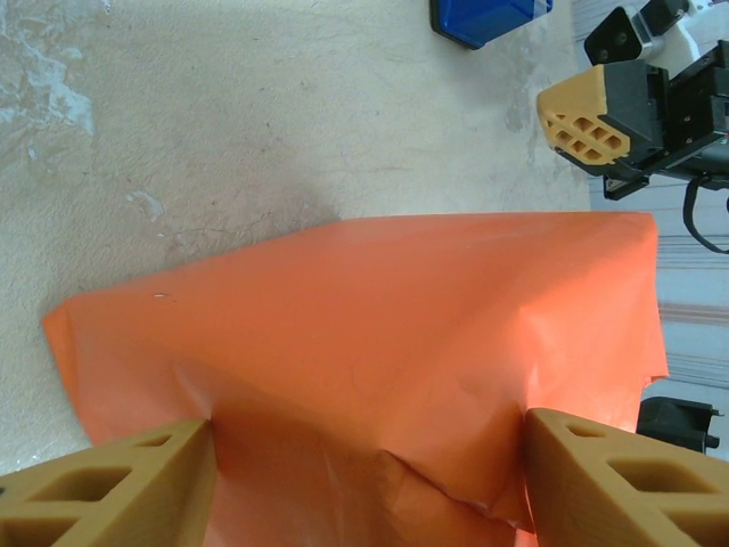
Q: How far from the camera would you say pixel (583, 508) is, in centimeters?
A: It's 6.9 cm away.
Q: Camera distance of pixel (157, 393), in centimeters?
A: Pixel (157, 393) sits about 10.3 cm away.
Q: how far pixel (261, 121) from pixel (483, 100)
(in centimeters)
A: roughly 23.1 cm
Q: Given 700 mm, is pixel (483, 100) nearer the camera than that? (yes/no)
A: Yes
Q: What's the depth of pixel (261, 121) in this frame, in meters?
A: That's 0.216 m.
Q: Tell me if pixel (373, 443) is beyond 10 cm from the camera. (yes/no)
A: No
